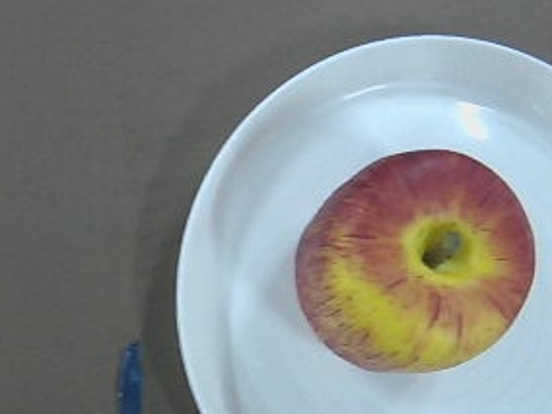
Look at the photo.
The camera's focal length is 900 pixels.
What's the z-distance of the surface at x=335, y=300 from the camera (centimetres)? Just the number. 30.5
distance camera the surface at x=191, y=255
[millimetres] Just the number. 318
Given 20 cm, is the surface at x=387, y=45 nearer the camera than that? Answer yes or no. No
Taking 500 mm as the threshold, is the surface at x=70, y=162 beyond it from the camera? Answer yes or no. No
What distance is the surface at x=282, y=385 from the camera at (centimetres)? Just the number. 32.0
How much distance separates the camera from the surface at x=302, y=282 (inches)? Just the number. 12.5
